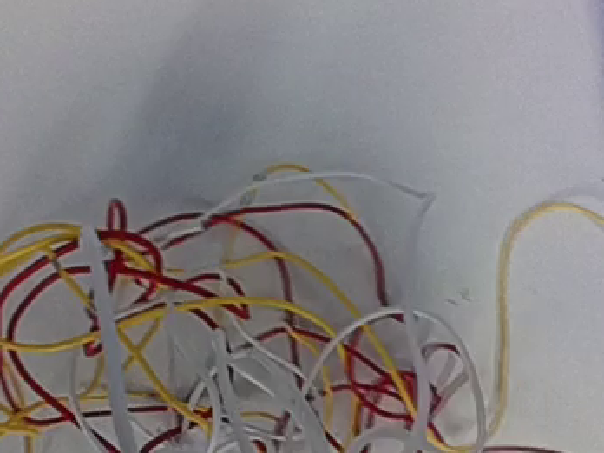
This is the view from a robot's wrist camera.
Estimate depth: pixel (455, 108). Answer in centimeters. Leave out the unit.
23.0
Tell me the distance from the viewpoint to pixel (91, 6). Answer in centimeters. Leave out the unit.
23.4
How far into the scene is pixel (30, 328), counting from the camera? Answer in centimeters. Leave out the unit.
20.0
